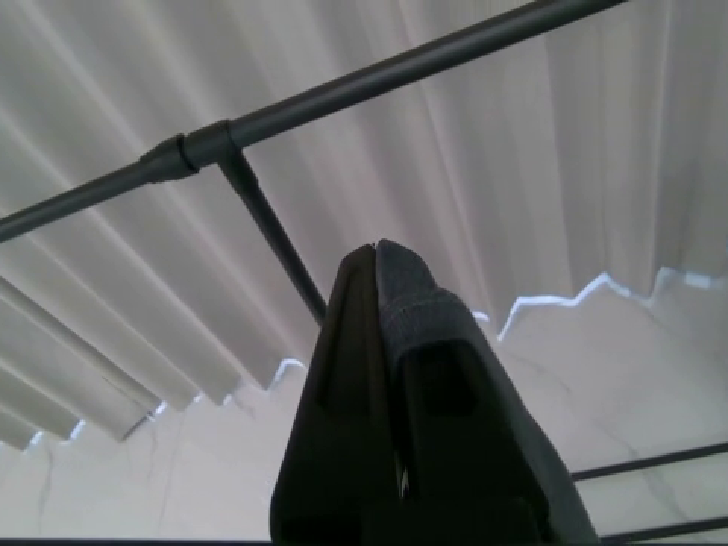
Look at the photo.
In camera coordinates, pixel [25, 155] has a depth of 1000 millimeters.
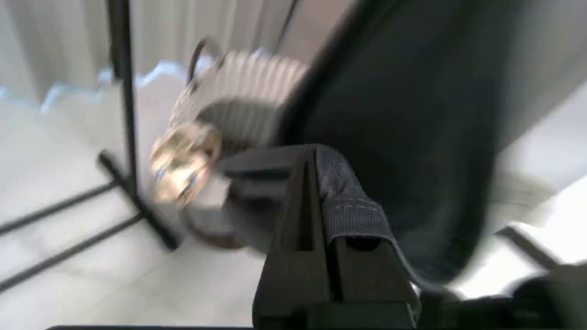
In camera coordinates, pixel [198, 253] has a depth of 862 millimeters.
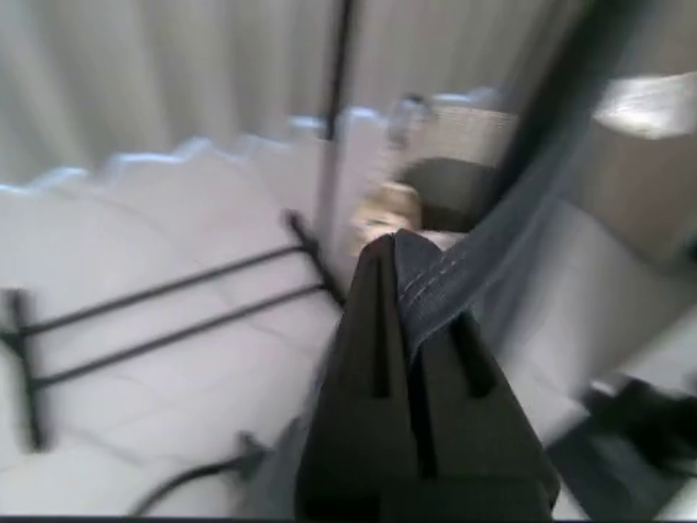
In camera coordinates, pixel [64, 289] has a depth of 1165 millimeters.
